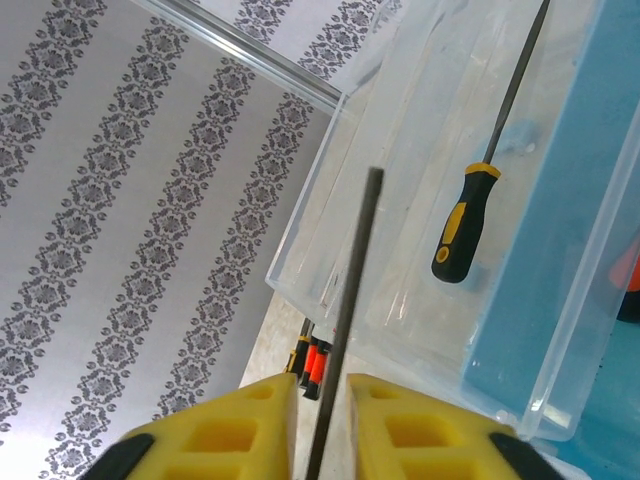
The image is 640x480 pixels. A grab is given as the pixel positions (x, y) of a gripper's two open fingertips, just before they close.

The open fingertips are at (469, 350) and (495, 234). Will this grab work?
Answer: No

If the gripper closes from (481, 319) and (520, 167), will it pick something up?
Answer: Yes

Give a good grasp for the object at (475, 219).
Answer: [[471, 317], [523, 167]]

